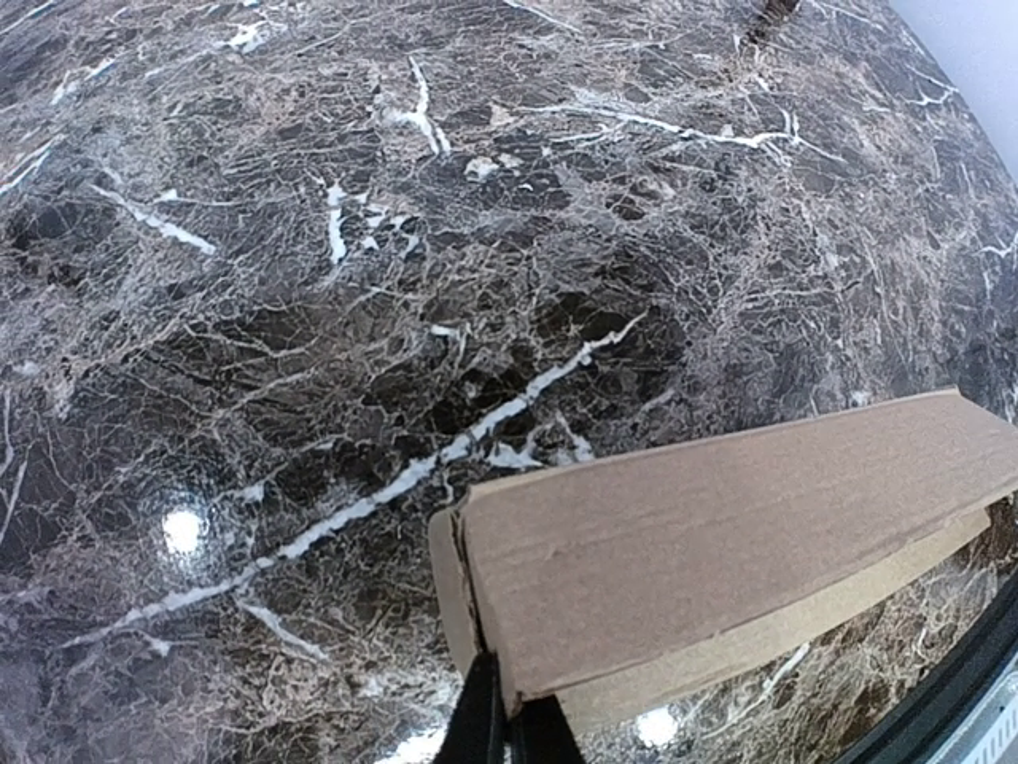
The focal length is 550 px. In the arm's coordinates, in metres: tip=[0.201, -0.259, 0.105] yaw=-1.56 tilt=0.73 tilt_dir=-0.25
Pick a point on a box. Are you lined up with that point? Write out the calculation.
Box: at (627, 581)
Going straight down, the gripper lands at: (447, 610)
Error right in the picture: about 0.020 m
Error up in the picture: about 0.017 m
Picture right, in the arm's axes = (cos(yaw), sin(yaw)) = (cos(-1.56), sin(-1.56)) = (0.011, -1.000)
Picture up, in the arm's axes = (-sin(yaw), cos(yaw)) = (1.000, 0.011)
Move = error right * picture right + error up * picture up = 0.020 * (0.011, -1.000) + 0.017 * (1.000, 0.011) = (0.017, -0.020) m
Target = tip + move = (0.201, -0.259) + (0.017, -0.020) = (0.218, -0.279) m
Length of the move = sqrt(0.017^2 + (-0.020)^2) = 0.026 m
Lined up (within 0.02 m)? 0.026 >= 0.02, so no
